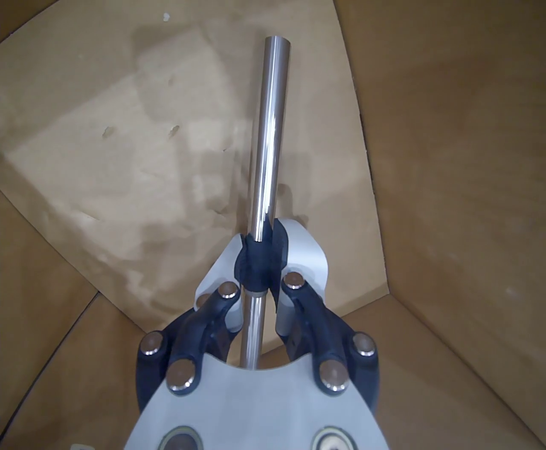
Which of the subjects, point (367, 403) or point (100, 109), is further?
point (100, 109)

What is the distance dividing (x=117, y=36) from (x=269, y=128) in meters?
0.084

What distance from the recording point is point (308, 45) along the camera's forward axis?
106 mm

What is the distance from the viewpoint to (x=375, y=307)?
20.2 cm

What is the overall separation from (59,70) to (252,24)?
97 millimetres

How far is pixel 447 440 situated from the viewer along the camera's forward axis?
0.371ft

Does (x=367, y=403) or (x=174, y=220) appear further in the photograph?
(x=174, y=220)

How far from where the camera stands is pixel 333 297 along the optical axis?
19.3 cm

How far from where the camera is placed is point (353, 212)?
157 millimetres

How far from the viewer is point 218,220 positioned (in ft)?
0.456

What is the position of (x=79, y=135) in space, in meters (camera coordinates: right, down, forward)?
(-0.098, -0.048, 0.104)

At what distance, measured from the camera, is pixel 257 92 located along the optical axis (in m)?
0.112

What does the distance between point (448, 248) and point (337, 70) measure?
11.7 centimetres

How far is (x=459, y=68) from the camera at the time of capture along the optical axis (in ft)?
0.208

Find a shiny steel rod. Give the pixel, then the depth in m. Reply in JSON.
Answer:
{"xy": [270, 128], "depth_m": 0.102}

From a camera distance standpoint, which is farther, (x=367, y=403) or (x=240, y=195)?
(x=240, y=195)

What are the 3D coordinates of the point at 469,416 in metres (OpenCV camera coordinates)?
(0.130, 0.120, 0.116)

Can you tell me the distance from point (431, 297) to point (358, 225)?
2.79 inches
